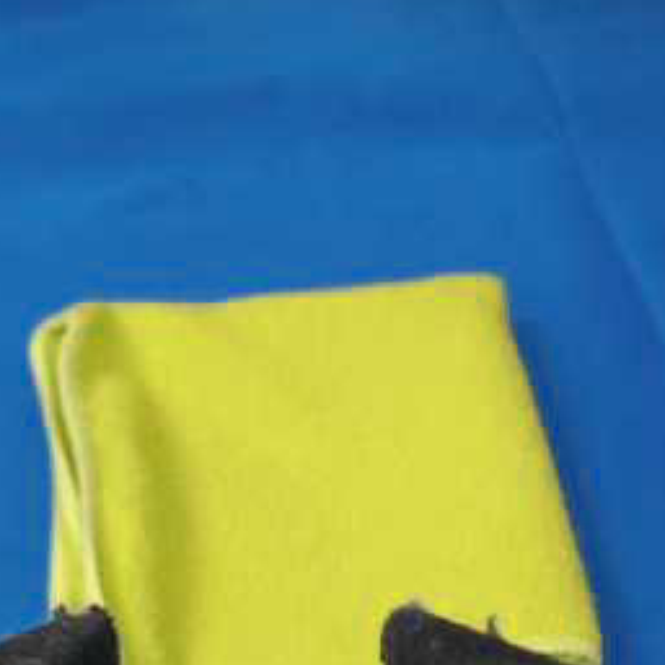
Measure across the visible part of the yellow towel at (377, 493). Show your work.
Real size ≈ 13.9 cm
Edges: (54, 519), (554, 480)
Apparent size = √((554 − 54)² + (519 − 480)²) = 502 px
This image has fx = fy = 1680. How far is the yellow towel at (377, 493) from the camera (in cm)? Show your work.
Depth = focal length × real size ÷ apparent size = 1680 × 13.9 ÷ 502 = 46.5 cm
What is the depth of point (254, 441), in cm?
48.5
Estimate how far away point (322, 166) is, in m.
0.590
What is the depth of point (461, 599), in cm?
44.2
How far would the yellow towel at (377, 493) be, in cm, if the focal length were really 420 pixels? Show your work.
Depth = focal length × real size ÷ apparent size = 420 × 13.9 ÷ 502 = 11.6 cm
